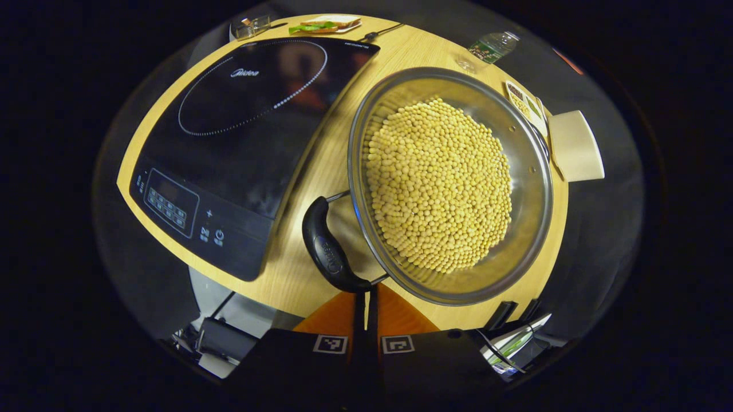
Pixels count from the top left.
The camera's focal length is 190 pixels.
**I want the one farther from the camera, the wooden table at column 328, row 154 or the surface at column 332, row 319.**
The wooden table at column 328, row 154

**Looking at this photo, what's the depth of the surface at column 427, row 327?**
71 millimeters

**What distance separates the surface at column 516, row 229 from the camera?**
186 millimeters

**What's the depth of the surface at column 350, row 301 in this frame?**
103 millimeters

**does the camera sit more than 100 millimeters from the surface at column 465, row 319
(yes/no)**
Yes

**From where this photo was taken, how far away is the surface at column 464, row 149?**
196 millimeters

